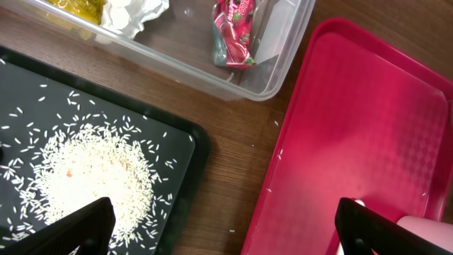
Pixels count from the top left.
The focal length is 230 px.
**The red tray located at column 364, row 149 closer than 50 cm to the fingertips?
A) No B) Yes**
B

**Should the hand be moved left or right to match up with the black tray located at column 25, row 74?
A) right B) left**
B

**How far away along the pointing direction is the red wrapper located at column 233, row 10 from the gripper fingertips?
A) 21 cm B) 30 cm**
A

**How much should the hand move up or down, in its own frame, to line up with the black tray located at column 25, row 74?
A) up: 2 cm B) down: 2 cm**
A

**Lining up with the red wrapper located at column 233, row 10 — what's the left/right and up/down move for the gripper?
A) right: 1 cm, up: 8 cm B) right: 1 cm, down: 8 cm**
A

**Would the gripper still be short of the black tray located at column 25, row 74 after advancing 6 cm in the direction it points?
A) No B) Yes**
B

